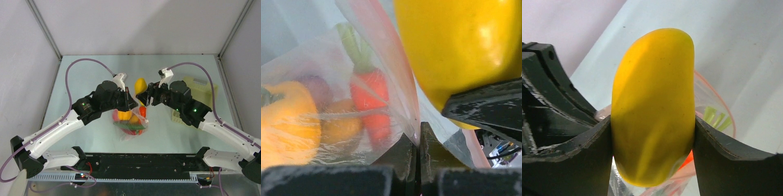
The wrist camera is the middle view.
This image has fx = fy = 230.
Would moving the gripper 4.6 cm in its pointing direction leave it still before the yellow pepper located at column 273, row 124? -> yes
